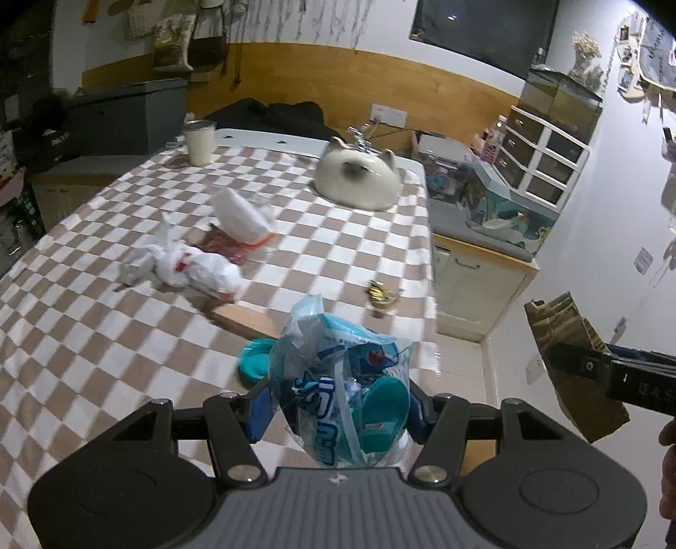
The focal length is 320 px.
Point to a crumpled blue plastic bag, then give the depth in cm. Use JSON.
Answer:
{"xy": [342, 380], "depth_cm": 11.4}

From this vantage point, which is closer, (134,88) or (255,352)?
(255,352)

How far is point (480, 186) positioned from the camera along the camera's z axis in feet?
3.260

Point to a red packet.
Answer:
(226,247)

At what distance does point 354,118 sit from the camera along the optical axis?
1.314 metres

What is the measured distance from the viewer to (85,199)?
45.76 inches

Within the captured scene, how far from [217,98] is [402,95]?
3.115ft

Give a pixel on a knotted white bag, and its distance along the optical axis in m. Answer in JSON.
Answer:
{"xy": [190, 270], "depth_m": 0.352}

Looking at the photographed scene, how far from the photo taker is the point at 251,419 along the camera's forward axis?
0.326 feet

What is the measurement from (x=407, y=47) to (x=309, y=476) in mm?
1587

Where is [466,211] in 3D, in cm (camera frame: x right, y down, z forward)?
(49.4, -37.1, 109.3)

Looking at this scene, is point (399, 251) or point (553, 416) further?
point (553, 416)

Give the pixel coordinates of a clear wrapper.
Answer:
(243, 218)

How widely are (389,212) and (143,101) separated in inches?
51.91

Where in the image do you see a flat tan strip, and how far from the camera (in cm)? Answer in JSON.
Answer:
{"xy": [245, 321], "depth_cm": 33.6}

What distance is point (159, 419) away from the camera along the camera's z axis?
7.8 centimetres

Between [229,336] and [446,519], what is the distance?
321 mm

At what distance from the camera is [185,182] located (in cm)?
58.4

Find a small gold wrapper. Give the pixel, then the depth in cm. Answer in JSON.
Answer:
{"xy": [382, 294], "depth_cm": 40.8}

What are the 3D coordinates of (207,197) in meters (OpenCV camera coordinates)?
(-0.251, -0.215, 0.545)

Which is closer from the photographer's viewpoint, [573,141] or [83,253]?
[83,253]

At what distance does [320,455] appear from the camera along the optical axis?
114 mm

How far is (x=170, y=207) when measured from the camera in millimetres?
505
